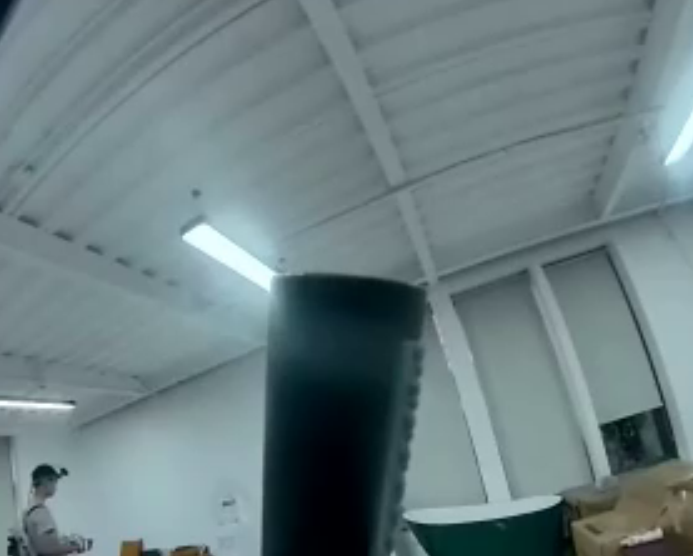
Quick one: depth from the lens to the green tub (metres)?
about 2.30 meters
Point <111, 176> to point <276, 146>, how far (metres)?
about 0.94 meters
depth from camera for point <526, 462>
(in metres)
about 3.13 meters
